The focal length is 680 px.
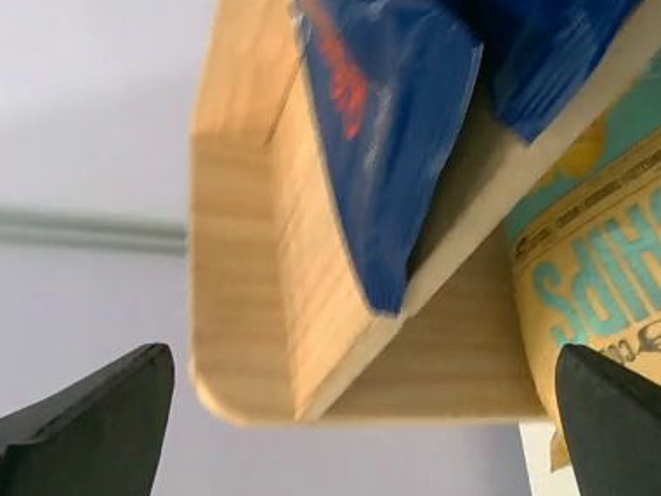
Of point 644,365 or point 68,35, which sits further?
point 68,35

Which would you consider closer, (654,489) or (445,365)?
(654,489)

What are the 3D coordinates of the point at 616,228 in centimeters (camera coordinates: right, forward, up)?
(14.7, 34.0, 1.0)

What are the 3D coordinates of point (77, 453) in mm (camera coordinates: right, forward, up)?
(-38, 103, -31)

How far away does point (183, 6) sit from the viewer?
56.3 centimetres

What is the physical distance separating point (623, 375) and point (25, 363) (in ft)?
2.511

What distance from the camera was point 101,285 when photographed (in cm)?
83.4

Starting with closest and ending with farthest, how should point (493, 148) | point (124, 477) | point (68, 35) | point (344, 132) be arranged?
point (124, 477)
point (493, 148)
point (344, 132)
point (68, 35)

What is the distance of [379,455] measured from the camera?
840 mm

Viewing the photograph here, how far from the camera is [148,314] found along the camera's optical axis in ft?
2.742

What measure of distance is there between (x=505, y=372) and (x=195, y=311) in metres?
0.192

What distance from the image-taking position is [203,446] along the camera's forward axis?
2.536 ft

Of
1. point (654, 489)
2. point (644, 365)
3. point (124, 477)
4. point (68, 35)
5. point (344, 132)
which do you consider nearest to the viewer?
point (654, 489)

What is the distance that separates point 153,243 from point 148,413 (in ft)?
2.476

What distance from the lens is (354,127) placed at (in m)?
0.229

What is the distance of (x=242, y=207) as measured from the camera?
0.416 meters

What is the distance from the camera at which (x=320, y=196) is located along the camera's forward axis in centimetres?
34.3

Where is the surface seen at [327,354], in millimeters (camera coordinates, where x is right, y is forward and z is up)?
(-1, 313, -49)

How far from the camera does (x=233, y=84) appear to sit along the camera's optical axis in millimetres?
406

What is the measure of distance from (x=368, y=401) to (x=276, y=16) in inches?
8.50

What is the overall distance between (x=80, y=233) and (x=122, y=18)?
34.2 centimetres

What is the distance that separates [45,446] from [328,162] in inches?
7.43

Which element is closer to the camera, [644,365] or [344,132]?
[344,132]
